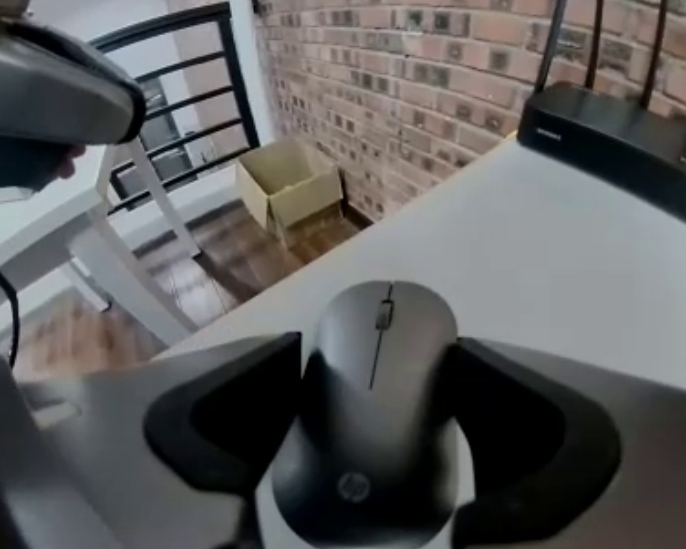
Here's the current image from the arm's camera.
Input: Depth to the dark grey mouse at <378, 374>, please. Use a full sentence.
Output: The dark grey mouse at <378, 374> has a depth from the camera of 9.8 centimetres.
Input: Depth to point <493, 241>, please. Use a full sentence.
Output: Point <493, 241> has a depth from the camera of 15.9 centimetres.
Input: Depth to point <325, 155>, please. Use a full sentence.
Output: Point <325, 155> has a depth from the camera of 115.7 centimetres.
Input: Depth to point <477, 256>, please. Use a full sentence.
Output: Point <477, 256> has a depth from the camera of 15.5 centimetres.
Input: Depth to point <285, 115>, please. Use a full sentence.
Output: Point <285, 115> has a depth from the camera of 129.0 centimetres.
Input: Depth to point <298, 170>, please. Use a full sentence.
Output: Point <298, 170> has a depth from the camera of 135.3 centimetres.
